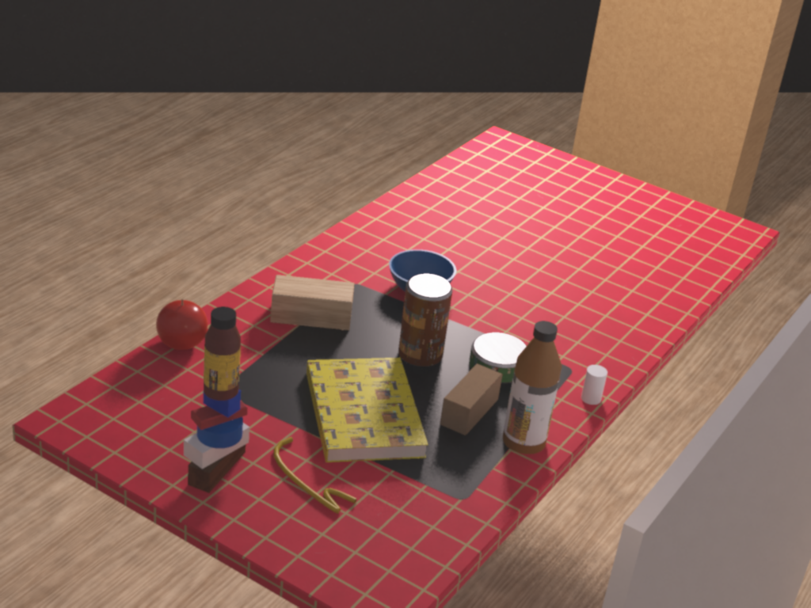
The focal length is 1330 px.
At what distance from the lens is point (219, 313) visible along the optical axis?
1564 mm

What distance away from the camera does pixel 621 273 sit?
2204 mm

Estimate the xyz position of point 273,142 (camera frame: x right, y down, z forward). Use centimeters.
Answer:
(-43.0, -52.5, 434.1)

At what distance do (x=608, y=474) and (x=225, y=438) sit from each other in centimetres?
163.6

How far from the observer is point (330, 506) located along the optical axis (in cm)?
164.5

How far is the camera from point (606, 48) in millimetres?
3952

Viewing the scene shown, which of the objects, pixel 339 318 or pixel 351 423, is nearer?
pixel 351 423

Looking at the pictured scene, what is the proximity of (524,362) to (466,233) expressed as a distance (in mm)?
580

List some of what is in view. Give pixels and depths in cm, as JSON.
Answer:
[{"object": "cylinder", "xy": [594, 384], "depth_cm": 187.0}]

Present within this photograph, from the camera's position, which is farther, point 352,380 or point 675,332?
point 675,332

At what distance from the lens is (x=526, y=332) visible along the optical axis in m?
2.03

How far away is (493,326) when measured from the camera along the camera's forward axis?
2031 millimetres

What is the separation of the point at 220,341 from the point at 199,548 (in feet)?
0.84

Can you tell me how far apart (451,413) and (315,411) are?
0.18 metres

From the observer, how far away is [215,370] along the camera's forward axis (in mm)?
1584

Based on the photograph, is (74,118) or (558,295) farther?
(74,118)

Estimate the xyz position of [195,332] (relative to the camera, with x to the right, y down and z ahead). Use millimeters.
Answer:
(-294, 40, 1864)

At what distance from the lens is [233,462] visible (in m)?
1.70
